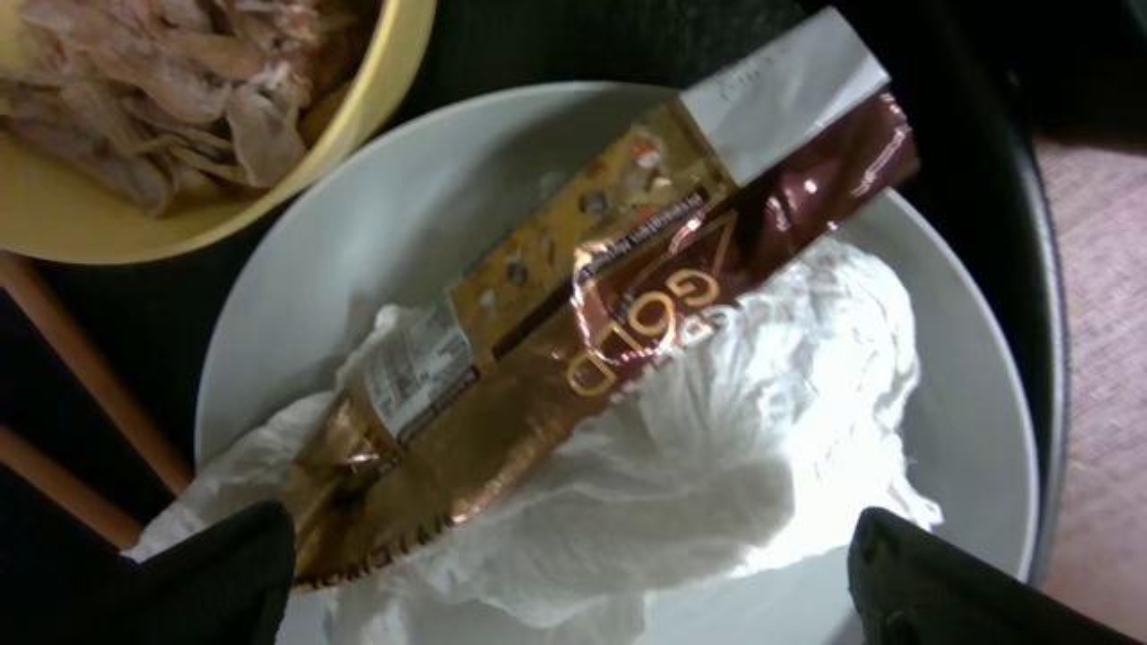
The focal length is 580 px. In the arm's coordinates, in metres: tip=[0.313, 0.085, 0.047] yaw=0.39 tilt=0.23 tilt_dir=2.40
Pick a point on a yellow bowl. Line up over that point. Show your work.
Yellow bowl: pixel (68, 223)
Where the gripper would land: (576, 484)
Gap right in the picture ~ -0.098 m
Gap up in the picture ~ 0.049 m
Picture right, in the arm's axes = (cos(yaw), sin(yaw)) = (cos(0.39), sin(0.39)) = (0.925, 0.380)
Picture up, in the arm's axes = (-sin(yaw), cos(yaw)) = (-0.380, 0.925)
Move = gap right * picture right + gap up * picture up = -0.098 * (0.925, 0.380) + 0.049 * (-0.380, 0.925) = (-0.109, 0.008) m
Goal = tip + move = (0.313, 0.085) + (-0.109, 0.008) = (0.204, 0.093) m
Length of the move = sqrt((-0.109)**2 + 0.008**2) = 0.109 m
Lined up before the move (within 0.02 m)? 0.109 >= 0.02, so no
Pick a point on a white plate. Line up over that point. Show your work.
White plate: pixel (423, 199)
Where the gripper would land: (576, 484)
Gap right in the picture ~ -0.034 m
Gap up in the picture ~ 0.053 m
Picture right, in the arm's axes = (cos(yaw), sin(yaw)) = (cos(0.39), sin(0.39)) = (0.925, 0.380)
Picture up, in the arm's axes = (-sin(yaw), cos(yaw)) = (-0.380, 0.925)
Move = gap right * picture right + gap up * picture up = -0.034 * (0.925, 0.380) + 0.053 * (-0.380, 0.925) = (-0.052, 0.036) m
Goal = tip + move = (0.313, 0.085) + (-0.052, 0.036) = (0.261, 0.121) m
Length of the move = sqrt((-0.052)**2 + 0.036**2) = 0.063 m
Lined up before the move (within 0.02 m)? 0.063 >= 0.02, so no
